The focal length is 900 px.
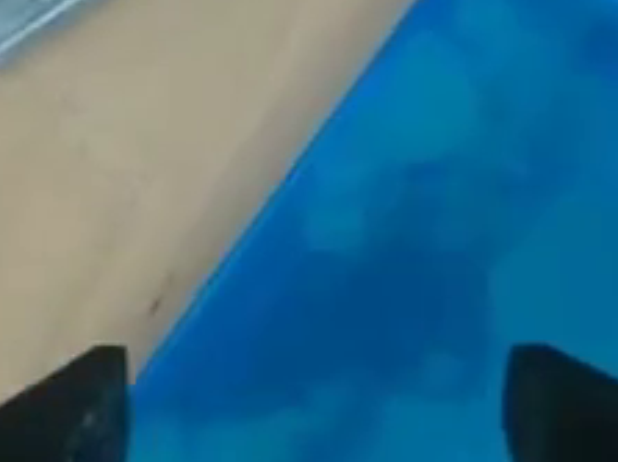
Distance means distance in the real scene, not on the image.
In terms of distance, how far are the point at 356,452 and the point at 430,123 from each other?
0.075 metres

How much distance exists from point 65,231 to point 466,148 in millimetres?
93

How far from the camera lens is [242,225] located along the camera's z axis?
207mm

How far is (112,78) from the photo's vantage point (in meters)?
0.203

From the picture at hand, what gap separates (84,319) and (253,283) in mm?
41

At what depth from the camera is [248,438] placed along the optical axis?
20.0 cm

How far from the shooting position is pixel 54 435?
0.077m

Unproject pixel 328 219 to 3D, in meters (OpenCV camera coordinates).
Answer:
(0.004, -0.002, 0.200)

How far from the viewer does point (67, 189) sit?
0.665 ft

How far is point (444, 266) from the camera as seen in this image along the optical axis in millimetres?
203

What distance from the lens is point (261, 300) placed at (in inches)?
7.85

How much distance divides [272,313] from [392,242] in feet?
0.101

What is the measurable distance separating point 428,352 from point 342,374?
0.020 meters

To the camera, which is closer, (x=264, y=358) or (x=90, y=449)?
(x=90, y=449)

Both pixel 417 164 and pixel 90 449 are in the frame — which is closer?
pixel 90 449

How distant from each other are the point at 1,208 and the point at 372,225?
85mm

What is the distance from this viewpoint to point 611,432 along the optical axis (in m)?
0.083

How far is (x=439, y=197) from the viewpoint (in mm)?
203

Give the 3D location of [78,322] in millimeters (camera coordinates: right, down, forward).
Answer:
(-54, 21, 204)

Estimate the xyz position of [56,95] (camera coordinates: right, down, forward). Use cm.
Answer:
(-5.8, -3.1, 20.2)
